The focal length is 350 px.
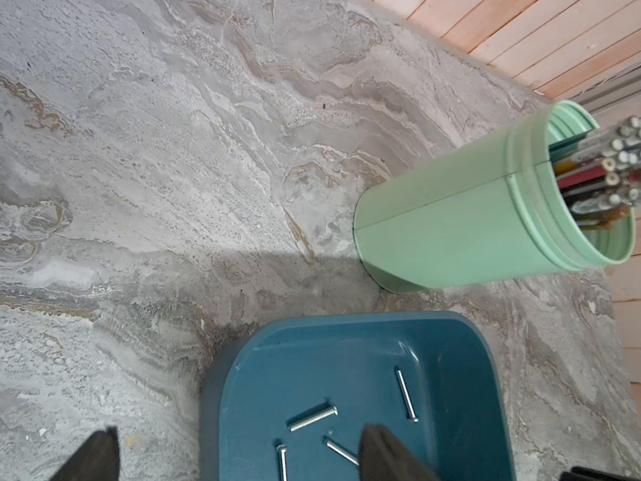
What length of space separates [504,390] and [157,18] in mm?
486

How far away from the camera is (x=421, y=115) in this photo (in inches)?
17.67

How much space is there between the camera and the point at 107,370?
0.193m

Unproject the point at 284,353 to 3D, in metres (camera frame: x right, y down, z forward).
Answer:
(-0.030, 0.081, 0.271)

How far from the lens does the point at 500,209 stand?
250 mm

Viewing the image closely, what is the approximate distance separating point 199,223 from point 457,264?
19.3 cm

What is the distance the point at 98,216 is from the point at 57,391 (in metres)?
0.102

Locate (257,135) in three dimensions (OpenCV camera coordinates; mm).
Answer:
(-56, -84, 297)

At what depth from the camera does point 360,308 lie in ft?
1.089

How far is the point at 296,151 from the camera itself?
321mm

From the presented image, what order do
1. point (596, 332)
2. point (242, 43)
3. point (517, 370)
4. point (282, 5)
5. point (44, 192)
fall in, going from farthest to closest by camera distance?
1. point (596, 332)
2. point (517, 370)
3. point (282, 5)
4. point (242, 43)
5. point (44, 192)

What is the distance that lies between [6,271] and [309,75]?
298 mm

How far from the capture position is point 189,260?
9.43 inches

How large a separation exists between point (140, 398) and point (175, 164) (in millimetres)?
153

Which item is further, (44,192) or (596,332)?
(596,332)

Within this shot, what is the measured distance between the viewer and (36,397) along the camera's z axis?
0.168 meters

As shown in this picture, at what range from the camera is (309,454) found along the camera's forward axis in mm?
268

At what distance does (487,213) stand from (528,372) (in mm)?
299

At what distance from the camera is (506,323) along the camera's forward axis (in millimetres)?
467

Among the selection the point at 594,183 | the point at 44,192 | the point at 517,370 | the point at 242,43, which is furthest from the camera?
the point at 517,370

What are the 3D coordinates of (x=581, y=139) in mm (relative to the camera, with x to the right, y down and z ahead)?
(138, -52, 232)

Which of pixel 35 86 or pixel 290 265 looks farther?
pixel 290 265

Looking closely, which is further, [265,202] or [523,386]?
[523,386]
